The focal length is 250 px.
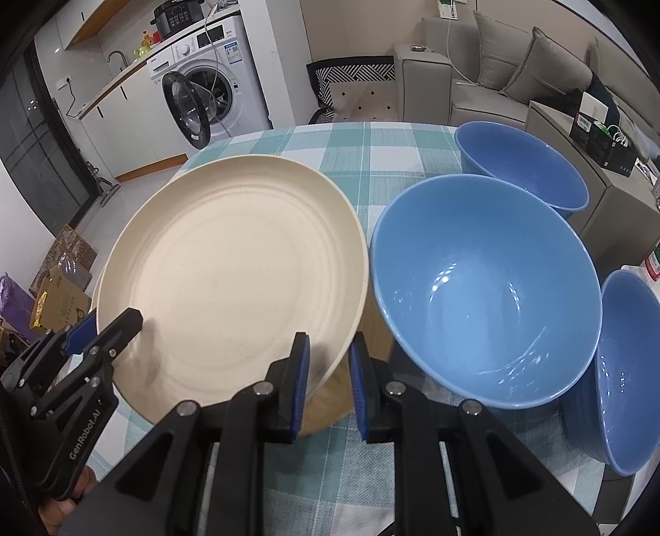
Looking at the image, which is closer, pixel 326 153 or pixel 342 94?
pixel 326 153

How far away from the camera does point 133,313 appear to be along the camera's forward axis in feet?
0.45

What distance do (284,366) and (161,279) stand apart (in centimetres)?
13.9

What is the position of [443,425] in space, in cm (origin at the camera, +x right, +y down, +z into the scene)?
(3.6, 4.7, 6.3)

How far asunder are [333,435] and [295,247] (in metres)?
0.14

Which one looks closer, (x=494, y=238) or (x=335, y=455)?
(x=335, y=455)

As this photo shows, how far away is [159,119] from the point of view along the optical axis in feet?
3.84

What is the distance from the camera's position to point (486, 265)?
0.621 ft

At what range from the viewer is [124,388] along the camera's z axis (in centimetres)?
11.6

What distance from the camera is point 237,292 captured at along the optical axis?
158 millimetres

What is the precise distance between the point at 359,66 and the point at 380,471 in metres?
1.78

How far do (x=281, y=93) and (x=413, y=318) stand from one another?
1266mm

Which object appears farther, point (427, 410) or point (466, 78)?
point (466, 78)

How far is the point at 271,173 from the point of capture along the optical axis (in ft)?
0.60

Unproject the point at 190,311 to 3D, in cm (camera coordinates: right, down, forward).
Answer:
(-9.5, 2.6, 15.6)

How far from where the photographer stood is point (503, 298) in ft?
0.59

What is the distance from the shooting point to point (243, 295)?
0.16 meters

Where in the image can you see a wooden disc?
(330, 405)
